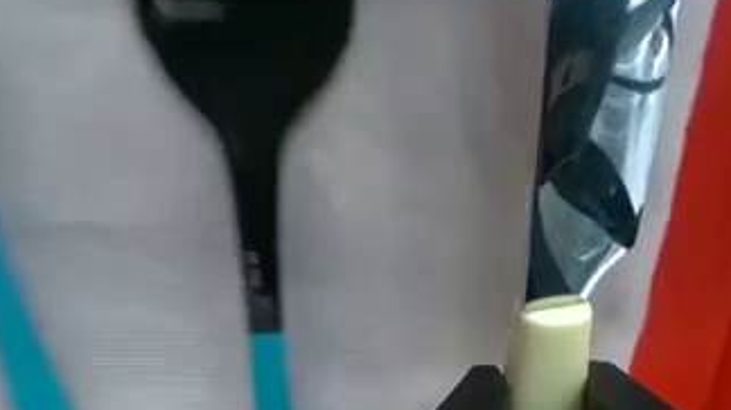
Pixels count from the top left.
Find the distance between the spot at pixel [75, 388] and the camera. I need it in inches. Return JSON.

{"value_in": 4.6}

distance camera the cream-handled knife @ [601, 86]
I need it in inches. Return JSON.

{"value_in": 3.2}

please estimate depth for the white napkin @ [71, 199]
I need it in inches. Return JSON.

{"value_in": 4.1}

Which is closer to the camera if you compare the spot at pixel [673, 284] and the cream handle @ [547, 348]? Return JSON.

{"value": "cream handle @ [547, 348]"}

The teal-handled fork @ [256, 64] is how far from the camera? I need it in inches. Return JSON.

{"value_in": 3.9}

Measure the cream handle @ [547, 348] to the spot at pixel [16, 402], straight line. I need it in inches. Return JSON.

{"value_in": 3.2}

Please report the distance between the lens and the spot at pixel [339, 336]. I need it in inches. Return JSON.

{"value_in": 4.5}

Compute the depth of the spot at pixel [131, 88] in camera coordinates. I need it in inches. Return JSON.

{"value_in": 3.9}

